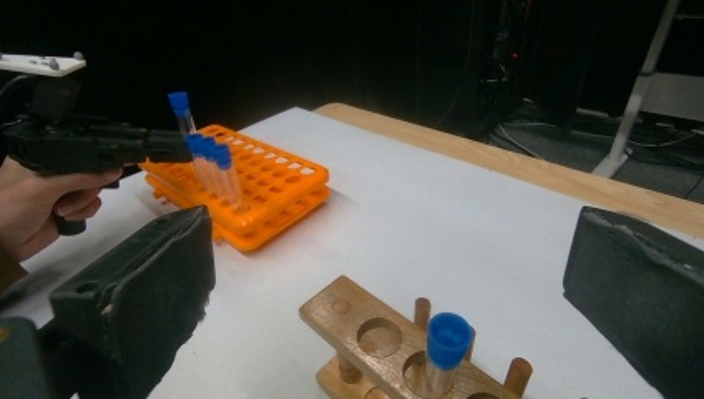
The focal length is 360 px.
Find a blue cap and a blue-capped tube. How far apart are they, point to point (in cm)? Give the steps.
Blue cap: pixel (450, 336), depth ≈ 13.9 cm
Blue-capped tube: pixel (180, 103), depth ≈ 33.3 cm
Gap in the image plane ≈ 24.2 cm
Depth gap = 33.3 - 13.9 = 19.4 cm
Straight-line distance = sqrt(gap in the image plane^2 + depth gap^2) = sqrt(24.2^2 + 19.4^2) = 31.0 cm
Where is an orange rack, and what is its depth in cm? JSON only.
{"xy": [283, 178], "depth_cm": 38.9}
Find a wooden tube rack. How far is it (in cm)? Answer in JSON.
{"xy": [374, 338], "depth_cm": 18.9}
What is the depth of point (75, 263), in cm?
37.7
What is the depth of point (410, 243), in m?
0.359
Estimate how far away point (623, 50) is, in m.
1.734
